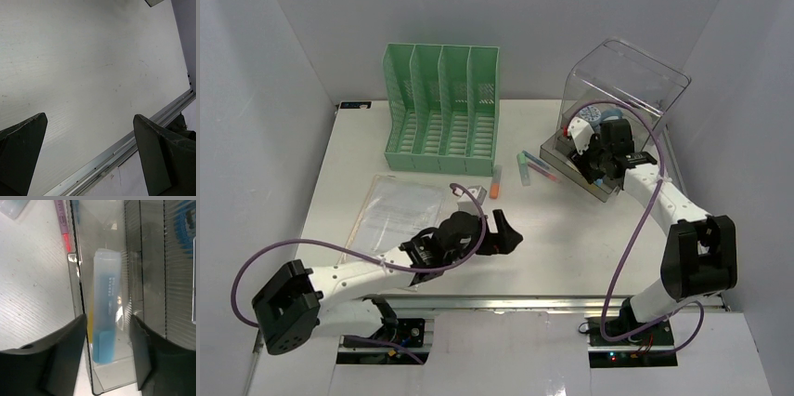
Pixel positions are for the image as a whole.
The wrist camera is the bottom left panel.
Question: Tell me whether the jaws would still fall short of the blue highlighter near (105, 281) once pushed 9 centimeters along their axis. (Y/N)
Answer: N.

